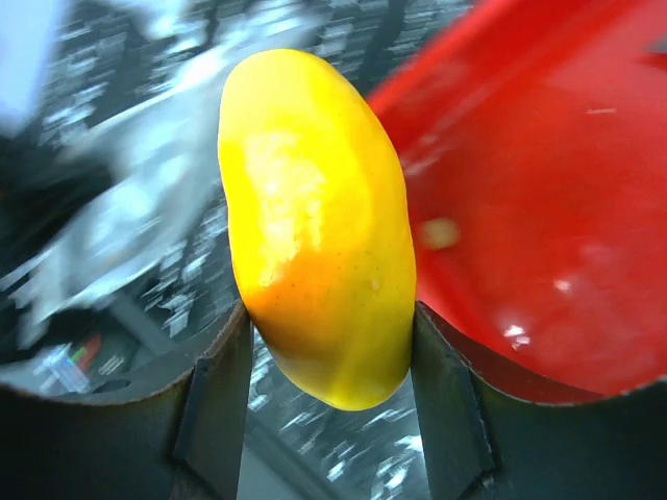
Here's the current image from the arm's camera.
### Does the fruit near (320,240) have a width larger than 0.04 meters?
yes

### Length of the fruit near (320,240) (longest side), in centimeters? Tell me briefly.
The span of the fruit near (320,240) along its longest direction is 11.3 centimeters.

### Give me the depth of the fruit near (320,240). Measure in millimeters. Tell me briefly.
From where the picture was taken, the fruit near (320,240) is about 110 millimeters away.

